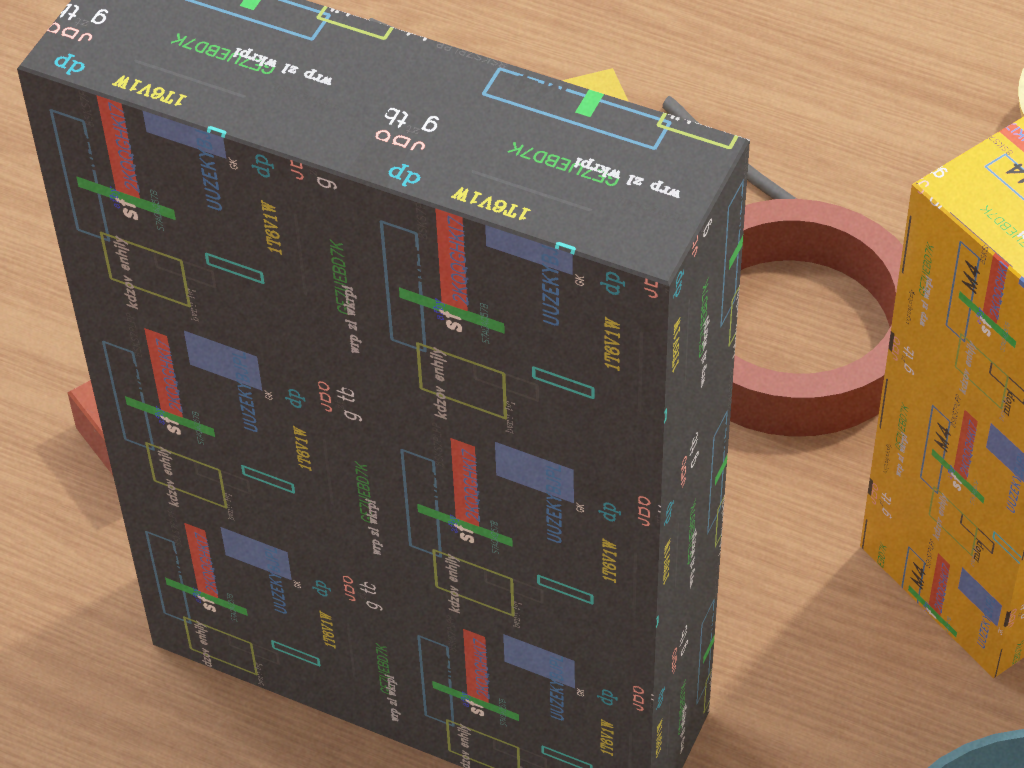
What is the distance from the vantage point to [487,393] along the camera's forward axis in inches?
29.34

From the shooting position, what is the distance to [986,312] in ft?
2.697

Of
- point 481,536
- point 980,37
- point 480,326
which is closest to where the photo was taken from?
point 480,326

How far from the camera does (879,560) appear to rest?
0.968 meters

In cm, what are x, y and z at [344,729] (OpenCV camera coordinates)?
(-5.8, 12.1, 93.4)

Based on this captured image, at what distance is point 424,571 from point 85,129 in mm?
186

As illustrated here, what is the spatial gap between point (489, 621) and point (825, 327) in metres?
0.257

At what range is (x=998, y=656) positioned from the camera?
0.928m

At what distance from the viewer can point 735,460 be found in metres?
1.002

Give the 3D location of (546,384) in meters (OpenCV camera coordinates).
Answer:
(0.009, 0.000, 0.730)

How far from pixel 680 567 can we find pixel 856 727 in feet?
0.517

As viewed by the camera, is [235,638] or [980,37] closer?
[235,638]

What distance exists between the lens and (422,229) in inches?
27.61

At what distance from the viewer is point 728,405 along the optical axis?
792 mm

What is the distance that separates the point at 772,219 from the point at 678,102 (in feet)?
0.314

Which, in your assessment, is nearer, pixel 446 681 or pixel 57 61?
pixel 57 61

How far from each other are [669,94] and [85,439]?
0.946 feet

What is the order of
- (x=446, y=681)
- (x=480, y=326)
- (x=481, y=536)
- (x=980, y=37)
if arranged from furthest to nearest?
1. (x=980, y=37)
2. (x=446, y=681)
3. (x=481, y=536)
4. (x=480, y=326)

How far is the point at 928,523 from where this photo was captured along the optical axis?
92.3cm

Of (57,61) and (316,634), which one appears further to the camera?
(316,634)

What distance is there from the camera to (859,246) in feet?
3.407

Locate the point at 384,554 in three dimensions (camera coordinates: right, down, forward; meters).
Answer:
(-0.040, 0.053, 0.837)

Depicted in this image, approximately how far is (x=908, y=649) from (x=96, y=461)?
12.19 inches
